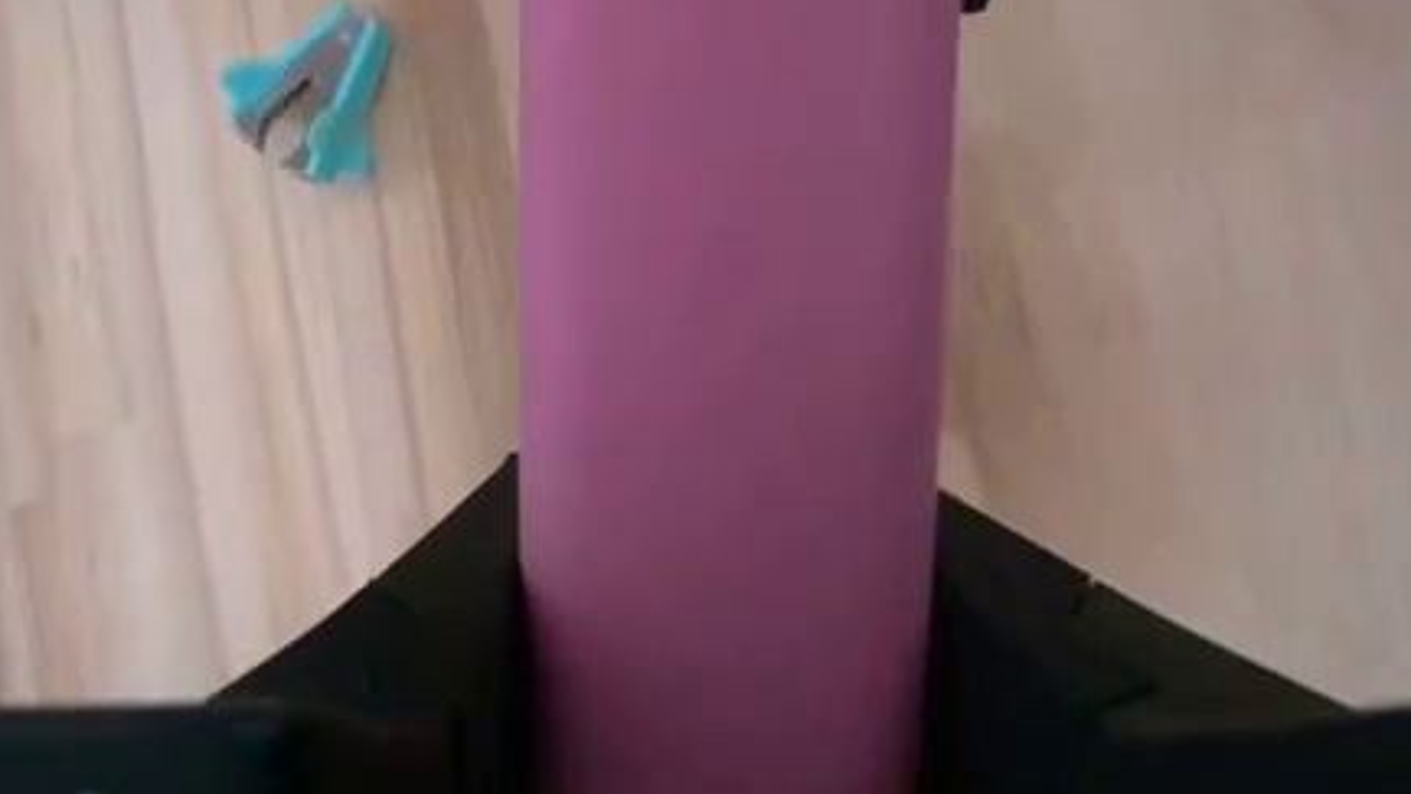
The width of the teal staple remover is 5 centimeters.
